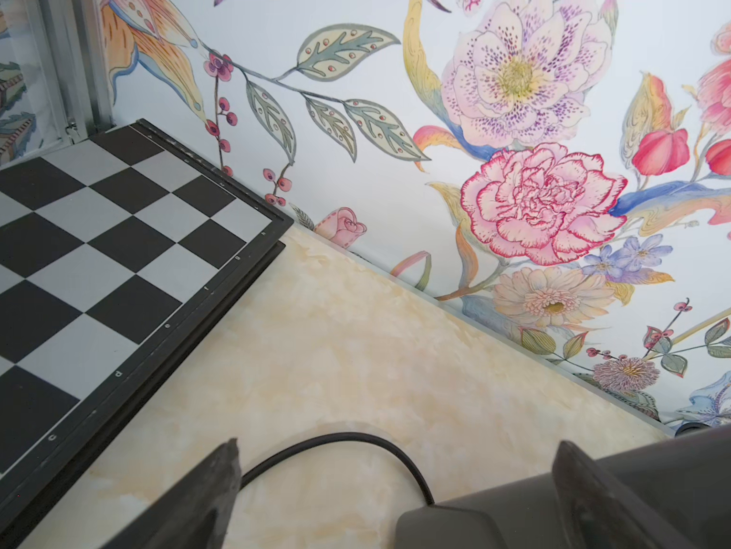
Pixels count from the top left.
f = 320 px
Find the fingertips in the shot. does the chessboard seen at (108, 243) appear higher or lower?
Higher
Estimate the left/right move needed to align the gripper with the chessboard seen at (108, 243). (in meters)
Left 0.197 m
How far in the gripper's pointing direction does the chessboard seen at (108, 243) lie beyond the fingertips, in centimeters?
~14.2 cm
